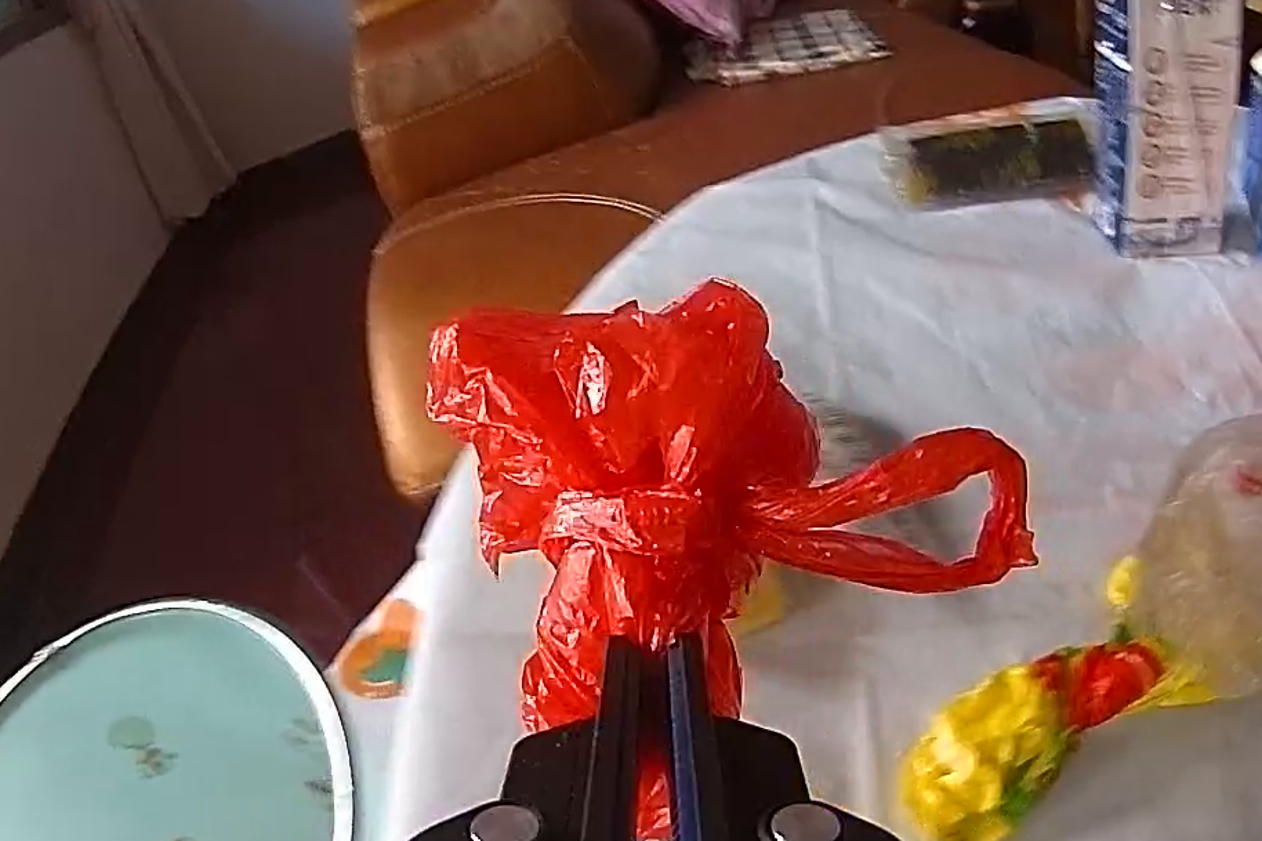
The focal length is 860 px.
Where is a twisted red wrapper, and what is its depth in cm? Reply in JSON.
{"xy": [644, 450], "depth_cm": 12.2}
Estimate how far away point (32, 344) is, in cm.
143.7
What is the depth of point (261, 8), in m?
2.076
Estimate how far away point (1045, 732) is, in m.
0.168
